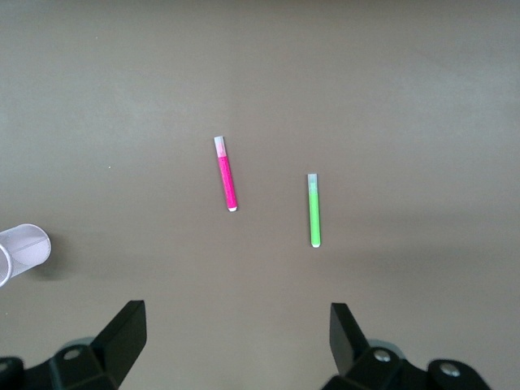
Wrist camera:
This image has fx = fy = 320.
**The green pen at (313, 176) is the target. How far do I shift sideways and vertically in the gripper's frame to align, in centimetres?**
Move 10.5 centimeters right and 4.8 centimeters up.

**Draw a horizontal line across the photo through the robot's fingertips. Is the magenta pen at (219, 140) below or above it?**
The magenta pen at (219, 140) appears above the robot's fingertips in the photo.

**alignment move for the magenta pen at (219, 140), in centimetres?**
Adjust 5.9 centimeters left and 11.2 centimeters up.

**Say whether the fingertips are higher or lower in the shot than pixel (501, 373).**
In the shot, the fingertips appear higher than pixel (501, 373).

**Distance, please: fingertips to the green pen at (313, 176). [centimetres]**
41.4 centimeters in a straight line.

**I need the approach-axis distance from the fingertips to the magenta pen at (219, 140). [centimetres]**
The magenta pen at (219, 140): 40.2 centimeters.

